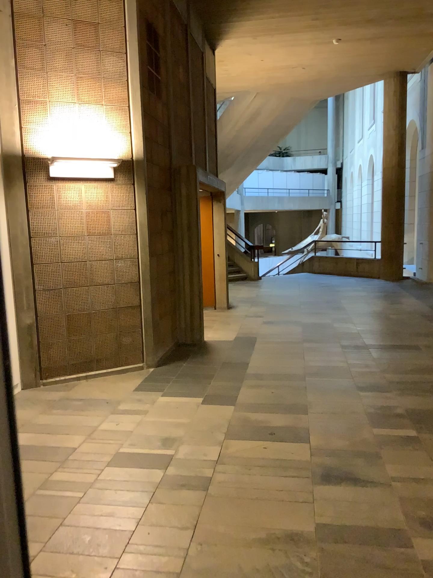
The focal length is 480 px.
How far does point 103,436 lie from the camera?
356 centimetres

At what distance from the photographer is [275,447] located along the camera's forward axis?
10.8ft

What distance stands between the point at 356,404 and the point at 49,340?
292 cm

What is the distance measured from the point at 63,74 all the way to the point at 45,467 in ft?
11.3

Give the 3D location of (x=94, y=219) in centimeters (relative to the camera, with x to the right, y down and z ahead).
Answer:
(-120, -63, 478)

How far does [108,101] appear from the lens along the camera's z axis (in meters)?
4.74

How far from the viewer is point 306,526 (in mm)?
2432

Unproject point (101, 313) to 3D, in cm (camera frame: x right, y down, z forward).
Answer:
(-116, 32, 490)

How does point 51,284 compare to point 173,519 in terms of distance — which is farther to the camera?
point 51,284

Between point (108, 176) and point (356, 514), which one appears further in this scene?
point (108, 176)

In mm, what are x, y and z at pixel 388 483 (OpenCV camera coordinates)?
(1006, 1169, 2803)

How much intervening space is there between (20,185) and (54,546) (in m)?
3.17

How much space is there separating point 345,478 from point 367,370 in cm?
205

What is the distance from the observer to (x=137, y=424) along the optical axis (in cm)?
373

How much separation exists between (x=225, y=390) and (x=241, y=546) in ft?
7.00

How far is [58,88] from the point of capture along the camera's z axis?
4500 mm

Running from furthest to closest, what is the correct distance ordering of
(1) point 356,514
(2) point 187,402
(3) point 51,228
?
(3) point 51,228, (2) point 187,402, (1) point 356,514

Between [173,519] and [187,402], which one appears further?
[187,402]

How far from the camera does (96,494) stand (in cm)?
279

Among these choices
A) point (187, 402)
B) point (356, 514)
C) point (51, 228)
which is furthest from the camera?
point (51, 228)

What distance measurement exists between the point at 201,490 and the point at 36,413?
1901 mm

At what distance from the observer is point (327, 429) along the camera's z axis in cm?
353

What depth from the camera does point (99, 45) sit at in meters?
4.64
